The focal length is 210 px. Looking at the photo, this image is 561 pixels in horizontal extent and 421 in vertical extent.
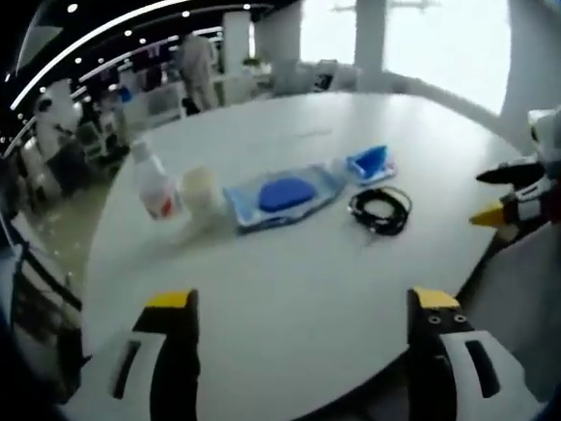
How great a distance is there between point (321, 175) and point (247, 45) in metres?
5.293

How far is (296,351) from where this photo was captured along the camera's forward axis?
18.3 centimetres

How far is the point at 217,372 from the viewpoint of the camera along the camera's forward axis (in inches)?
6.52

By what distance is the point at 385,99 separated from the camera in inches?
44.11

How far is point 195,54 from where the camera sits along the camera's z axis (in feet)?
5.857

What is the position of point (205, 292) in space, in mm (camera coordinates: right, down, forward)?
(-101, 107, 244)

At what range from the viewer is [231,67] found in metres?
3.694

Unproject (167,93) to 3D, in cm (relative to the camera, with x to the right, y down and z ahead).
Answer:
(-126.3, -125.2, 171.2)

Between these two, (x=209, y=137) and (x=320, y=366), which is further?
(x=209, y=137)

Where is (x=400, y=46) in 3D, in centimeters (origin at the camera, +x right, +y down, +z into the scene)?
(151.5, -218.7, 169.8)

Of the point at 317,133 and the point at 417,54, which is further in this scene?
the point at 417,54

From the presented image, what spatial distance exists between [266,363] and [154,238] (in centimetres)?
27.9

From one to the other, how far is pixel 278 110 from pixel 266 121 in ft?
0.500

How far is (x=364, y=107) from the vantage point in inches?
34.88

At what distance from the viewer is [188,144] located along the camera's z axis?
61.6cm

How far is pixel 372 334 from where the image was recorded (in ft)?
0.612

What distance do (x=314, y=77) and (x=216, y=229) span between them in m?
2.629

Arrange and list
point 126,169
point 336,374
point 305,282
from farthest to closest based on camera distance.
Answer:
point 126,169 → point 305,282 → point 336,374

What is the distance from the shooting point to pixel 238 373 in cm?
16.6

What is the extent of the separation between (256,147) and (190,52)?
2335mm

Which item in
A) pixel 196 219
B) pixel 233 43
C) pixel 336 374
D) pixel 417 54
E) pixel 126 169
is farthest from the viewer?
pixel 233 43

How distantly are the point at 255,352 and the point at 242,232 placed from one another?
0.184m
